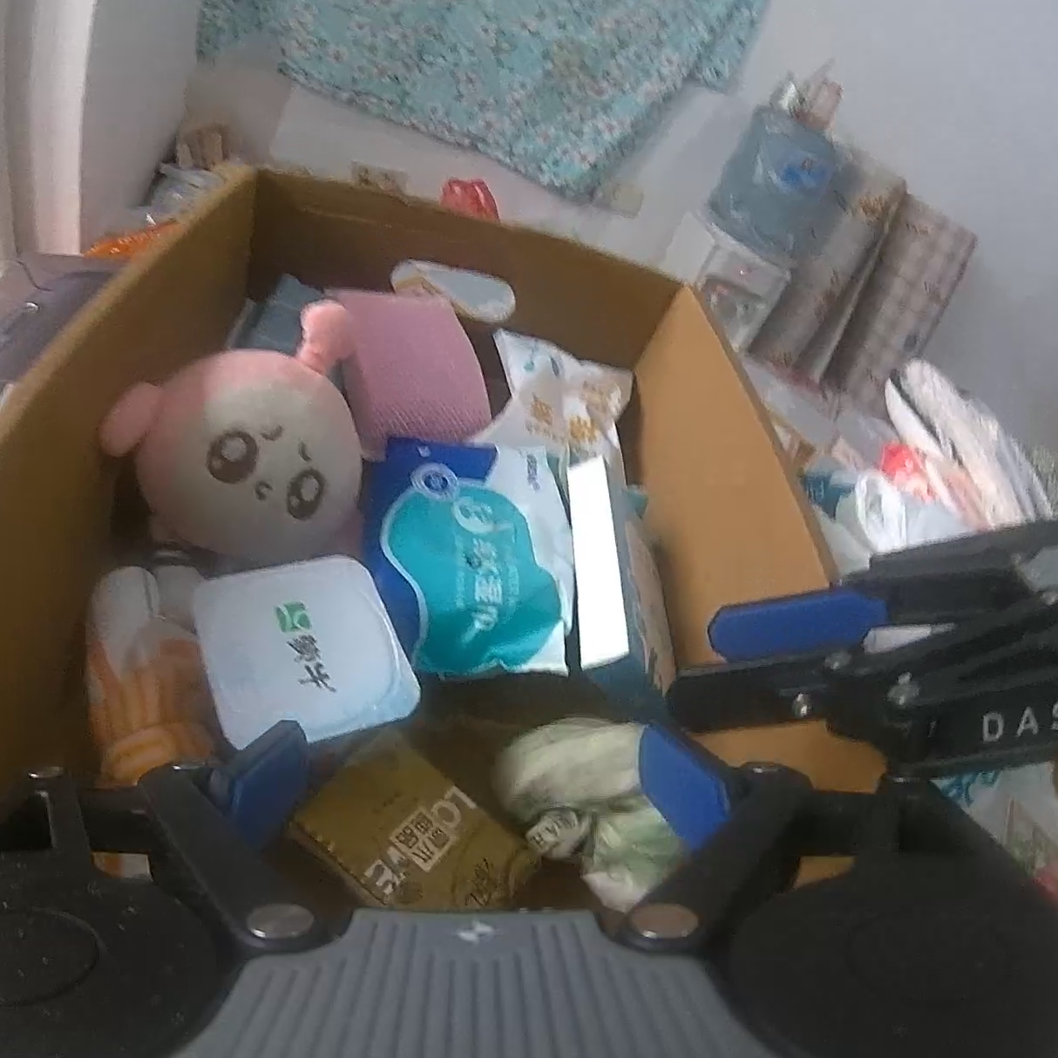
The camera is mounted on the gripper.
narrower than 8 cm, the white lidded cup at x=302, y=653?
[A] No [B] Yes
B
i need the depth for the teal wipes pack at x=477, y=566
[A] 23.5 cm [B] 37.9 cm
A
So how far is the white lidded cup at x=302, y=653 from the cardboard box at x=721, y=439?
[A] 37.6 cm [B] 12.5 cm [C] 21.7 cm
C
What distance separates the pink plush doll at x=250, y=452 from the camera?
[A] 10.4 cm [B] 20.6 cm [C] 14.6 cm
B
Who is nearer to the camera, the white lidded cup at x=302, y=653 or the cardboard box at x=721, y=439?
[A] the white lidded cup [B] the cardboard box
A
